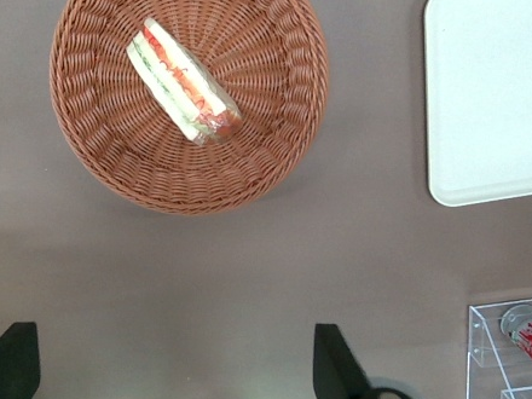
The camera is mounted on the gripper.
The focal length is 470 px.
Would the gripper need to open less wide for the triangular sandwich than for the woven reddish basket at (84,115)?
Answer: yes
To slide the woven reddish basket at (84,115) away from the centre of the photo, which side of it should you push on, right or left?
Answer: right
